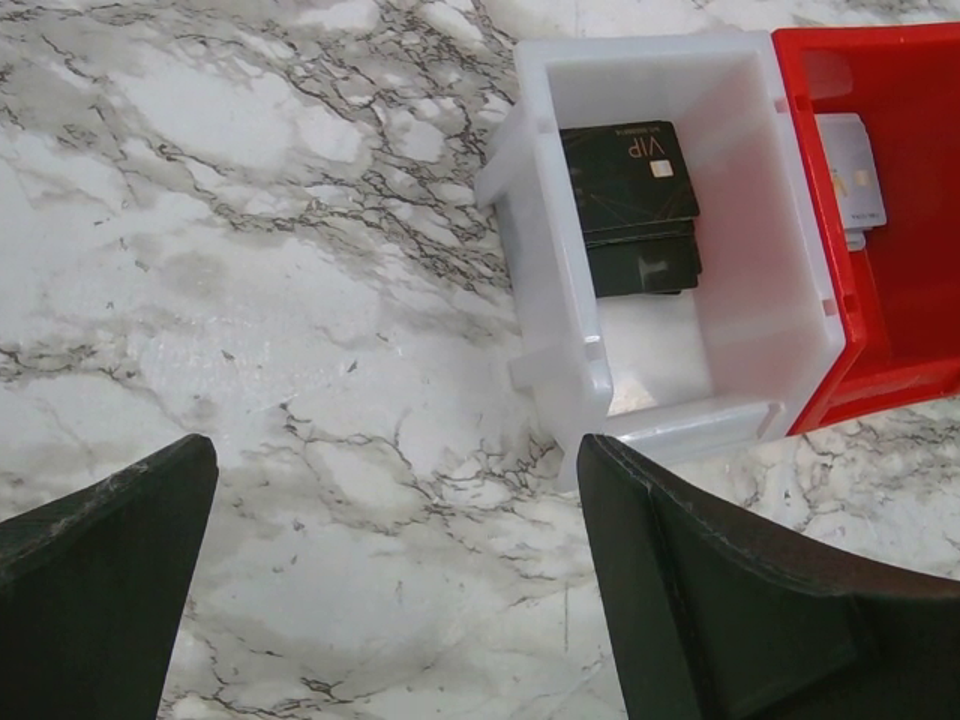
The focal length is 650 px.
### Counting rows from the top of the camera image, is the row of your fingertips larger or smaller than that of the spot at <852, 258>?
larger

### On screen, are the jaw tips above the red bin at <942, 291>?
no

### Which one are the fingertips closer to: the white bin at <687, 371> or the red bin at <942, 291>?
the white bin

